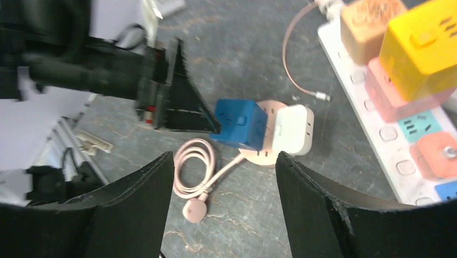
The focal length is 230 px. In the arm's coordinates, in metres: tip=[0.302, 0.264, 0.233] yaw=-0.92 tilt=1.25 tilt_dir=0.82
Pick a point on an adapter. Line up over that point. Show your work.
Adapter: pixel (292, 129)
Going straight down, the gripper lands at: (294, 185)
Error right in the image ≈ 0.015 m
Error up in the image ≈ 0.065 m
Image right, in the arm's axes = (cos(yaw), sin(yaw)) = (cos(-0.92), sin(-0.92)) = (0.606, -0.796)
Image up, in the arm's axes = (-sin(yaw), cos(yaw)) = (0.796, 0.606)
Move = error right × image right + error up × image up = 0.015 × (0.606, -0.796) + 0.065 × (0.796, 0.606) = (0.061, 0.027) m
Target = tip + move = (0.302, 0.264) + (0.061, 0.027) = (0.363, 0.291) m
Length of the move = √(0.061² + 0.027²) = 0.067 m
Lined up before the move (within 0.02 m)? 0.067 ≥ 0.02, so no
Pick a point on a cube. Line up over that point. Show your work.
Cube: pixel (240, 123)
Going straight down, the gripper lands at: (294, 185)
Error right in the image ≈ -0.045 m
Error up in the image ≈ 0.073 m
Image right, in the arm's axes = (cos(yaw), sin(yaw)) = (cos(-0.92), sin(-0.92)) = (0.606, -0.796)
Image up, in the arm's axes = (-sin(yaw), cos(yaw)) = (0.796, 0.606)
Move = error right × image right + error up × image up = -0.045 × (0.606, -0.796) + 0.073 × (0.796, 0.606) = (0.031, 0.080) m
Target = tip + move = (0.302, 0.264) + (0.031, 0.080) = (0.333, 0.344) m
Length of the move = √(0.031² + 0.080²) = 0.086 m
Lined up before the move (within 0.02 m)? 0.086 ≥ 0.02, so no
